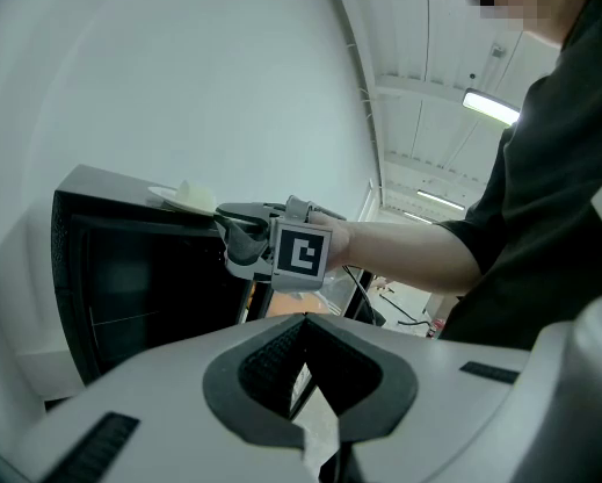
distance camera to the spot at (384, 230) (feet):
0.7
the spot at (434, 127) camera depth (feet):
5.9
the spot at (185, 103) depth (from camera) (feet):
1.6
depth reading for the spot at (384, 132) (feet):
8.3
the spot at (407, 148) depth estimate (feet):
8.6
distance camera to the spot at (393, 155) (feet):
10.1
viewer distance to the spot at (302, 243) (feet):
0.5
